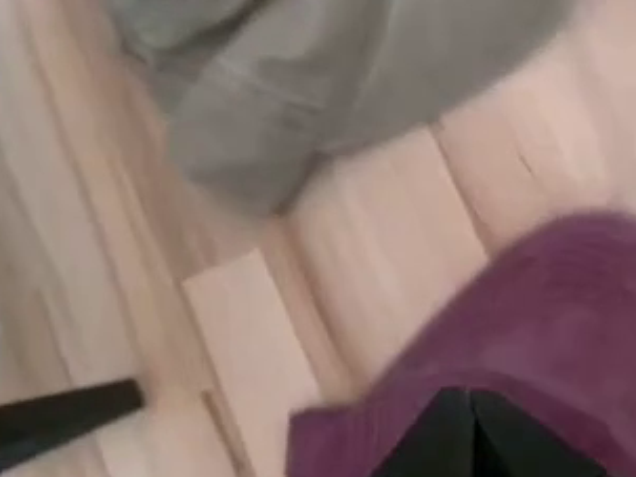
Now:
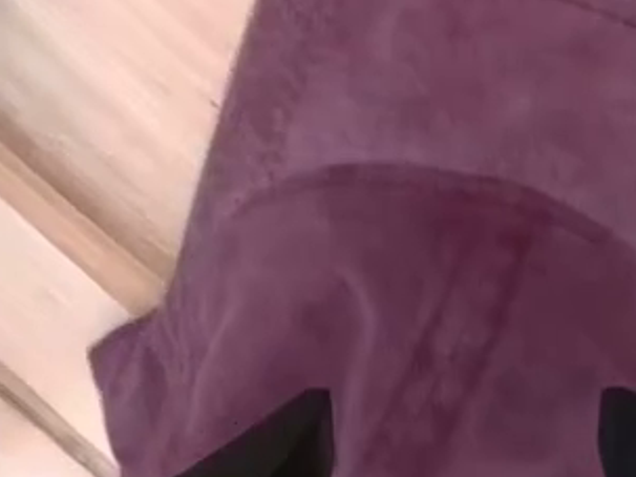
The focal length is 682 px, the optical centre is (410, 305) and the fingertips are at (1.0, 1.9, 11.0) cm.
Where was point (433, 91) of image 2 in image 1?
[578, 362]
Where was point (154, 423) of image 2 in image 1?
[324, 474]
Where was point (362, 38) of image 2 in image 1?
[550, 322]
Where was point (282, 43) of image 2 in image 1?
[501, 302]
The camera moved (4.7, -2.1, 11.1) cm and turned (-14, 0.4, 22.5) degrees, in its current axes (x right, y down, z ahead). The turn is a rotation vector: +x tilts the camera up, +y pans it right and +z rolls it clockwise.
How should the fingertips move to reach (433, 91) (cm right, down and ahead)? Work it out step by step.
Same point in image 1: (578, 362)
Lens distortion: small
With the camera's turn undone = (578, 362) rotated by (14, -0.4, -22.5) degrees = (553, 129)
Shift in x = 553 − 433 = 120 px
Pixels from centre = 553 − 410 = 143 px
Depth = (focal length × move right − pixels from centre × move ahead) / shift = (682 × 4.7 − 143 × 11.1) / 120 = (3205.4 − 1587.3) / 120 = 1618.1 / 120 = 13.5 cm
Right of the camera = (x − centre x) × depth / focal length = (433 − 410) × 13.5 / 682 = 0.5 cm
Down from the camera = (y − centre y) × depth / focal length = (91 − 305) × 13.5 / 682 = -4.2 cm
From the fingertips = (right, down, depth) − fingertips = (0.5, -4.2, 13.5) − (1.0, 1.9, 11.0) = (-0.5, -6.1, 2.5) cm
Between the fingers? no
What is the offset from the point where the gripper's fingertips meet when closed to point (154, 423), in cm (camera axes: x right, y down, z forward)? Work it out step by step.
Same point in image 1: (324, 474)
Lens distortion: small
With the camera's turn undone = (324, 474) rotated by (14, -0.4, -22.5) degrees = (359, 328)
Shift in x = 359 − 154 = 205 px
Pixels from centre = 359 − 410 = -51 px
Depth = (focal length × move right − pixels from centre × move ahead) / shift = (682 × 4.7 − (-51) × 11.1) / 205 = (3205.4 − (-566.1)) / 205 = 3771.5 / 205 = 18.4 cm
Right of the camera = (x − centre x) × depth / focal length = (154 − 410) × 18.4 / 682 = -6.9 cm
Down from the camera = (y − centre y) × depth / focal length = (423 − 305) × 18.4 / 682 = 3.2 cm
From the fingertips = (right, down, depth) − fingertips = (-6.9, 3.2, 18.4) − (1.0, 1.9, 11.0) = (-7.9, 1.3, 7.4) cm
Between the fingers? no
